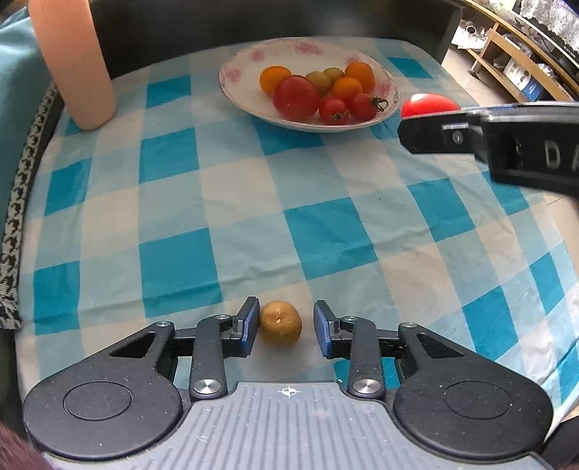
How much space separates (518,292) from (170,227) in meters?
0.31

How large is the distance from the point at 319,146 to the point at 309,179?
0.131ft

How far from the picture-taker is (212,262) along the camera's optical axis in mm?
181

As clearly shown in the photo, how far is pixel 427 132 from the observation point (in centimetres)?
10.2

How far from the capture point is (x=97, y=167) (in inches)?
8.17

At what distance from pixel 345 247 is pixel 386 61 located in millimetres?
312

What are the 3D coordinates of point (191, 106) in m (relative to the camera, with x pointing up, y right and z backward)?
(0.147, -0.103, -0.248)

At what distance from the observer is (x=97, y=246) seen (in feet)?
0.58

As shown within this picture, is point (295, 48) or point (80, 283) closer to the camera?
point (80, 283)

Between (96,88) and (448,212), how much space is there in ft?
1.22

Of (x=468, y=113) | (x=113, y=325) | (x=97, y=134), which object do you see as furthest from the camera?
(x=97, y=134)

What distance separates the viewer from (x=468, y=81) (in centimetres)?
91.9

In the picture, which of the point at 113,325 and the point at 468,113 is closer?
the point at 468,113

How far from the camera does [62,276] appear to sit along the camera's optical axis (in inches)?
6.31

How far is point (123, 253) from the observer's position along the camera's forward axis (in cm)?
17.6

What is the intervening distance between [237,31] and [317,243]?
31.7 cm

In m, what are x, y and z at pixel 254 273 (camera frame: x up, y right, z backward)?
(-0.020, -0.023, -0.180)

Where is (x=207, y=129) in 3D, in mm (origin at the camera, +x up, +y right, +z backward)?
(109, -77, -233)

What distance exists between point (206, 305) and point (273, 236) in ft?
0.22

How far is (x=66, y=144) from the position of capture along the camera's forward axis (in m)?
0.22

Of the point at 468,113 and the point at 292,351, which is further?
the point at 292,351

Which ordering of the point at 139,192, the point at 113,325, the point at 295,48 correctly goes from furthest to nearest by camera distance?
the point at 295,48 > the point at 139,192 > the point at 113,325

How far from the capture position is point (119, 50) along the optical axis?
0.24 meters
